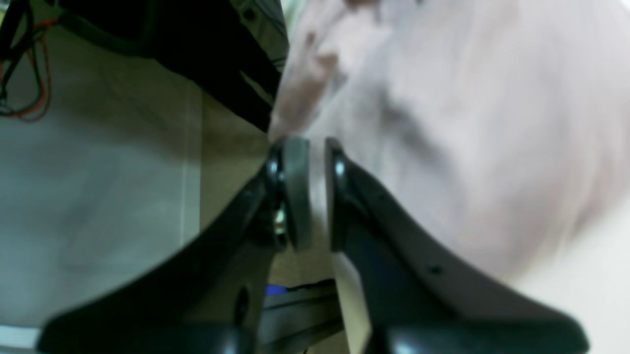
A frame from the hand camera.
Work out how far point 64,203 is from the camera's viewpoint.
A. 61.5 centimetres B. 41.3 centimetres C. 27.8 centimetres D. 91.6 centimetres
D. 91.6 centimetres
Work out how far point 228,227 is from the camera's viewpoint.
A. 14.4 centimetres B. 7.0 centimetres C. 3.4 centimetres D. 29.6 centimetres
B. 7.0 centimetres
Work out how far point 36,246 is from the camera's viewpoint.
A. 148.4 centimetres B. 82.4 centimetres C. 267.3 centimetres
B. 82.4 centimetres
Work out how far point 146,263 is from the camera's viewpoint.
A. 176.5 centimetres B. 106.6 centimetres C. 292.3 centimetres
B. 106.6 centimetres
Work out how far point 162,309 is from the camera's viewpoint.
A. 4.5 centimetres B. 2.4 centimetres
A. 4.5 centimetres
Work out how far point 38,254 is from the camera's viewpoint.
A. 384.7 centimetres B. 177.8 centimetres C. 82.2 centimetres
C. 82.2 centimetres
Is point 3,278 at less than 40 centimetres from the camera?
A. Yes B. No
B. No
How far is point 146,263 away from point 36,246?
A. 10.9 centimetres B. 33.7 centimetres C. 59.2 centimetres D. 19.2 centimetres
B. 33.7 centimetres
